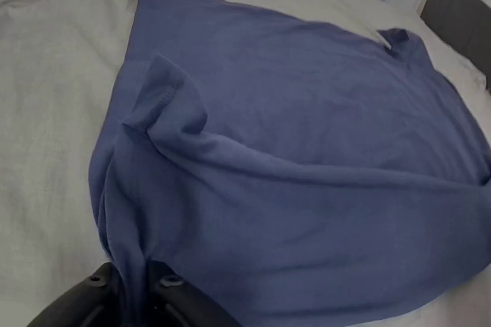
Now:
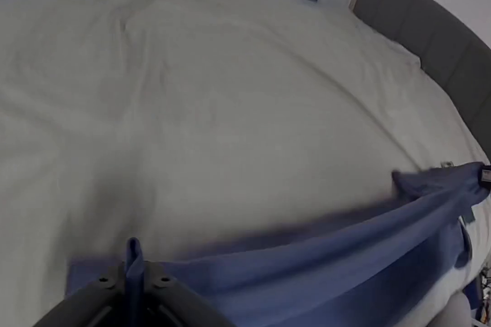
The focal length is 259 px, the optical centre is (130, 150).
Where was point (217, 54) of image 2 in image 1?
[294, 10]
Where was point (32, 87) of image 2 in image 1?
[60, 6]
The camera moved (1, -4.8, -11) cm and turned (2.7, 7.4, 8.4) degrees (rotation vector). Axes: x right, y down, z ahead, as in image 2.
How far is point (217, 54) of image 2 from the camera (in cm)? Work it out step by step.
Match in image 1: (294, 10)
Lens distortion: too large to triangulate
Depth by eye: about 46.3 cm
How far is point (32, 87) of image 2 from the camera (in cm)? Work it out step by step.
Match in image 1: (60, 6)
Lens distortion: too large to triangulate
Depth by eye: about 38.4 cm
